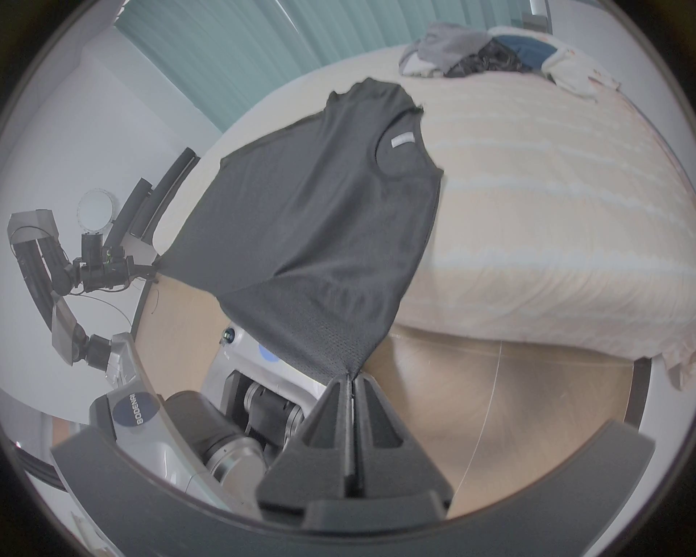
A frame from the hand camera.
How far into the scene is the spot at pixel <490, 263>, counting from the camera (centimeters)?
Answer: approx. 13.5 centimeters
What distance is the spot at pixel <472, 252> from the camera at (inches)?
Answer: approx. 5.6 inches
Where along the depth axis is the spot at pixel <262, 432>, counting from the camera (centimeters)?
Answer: approx. 36.1 centimeters
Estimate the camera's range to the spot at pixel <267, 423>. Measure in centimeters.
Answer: approx. 36.7 centimeters
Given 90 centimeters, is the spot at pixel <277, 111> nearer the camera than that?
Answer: yes
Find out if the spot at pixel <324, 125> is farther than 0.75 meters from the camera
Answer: no
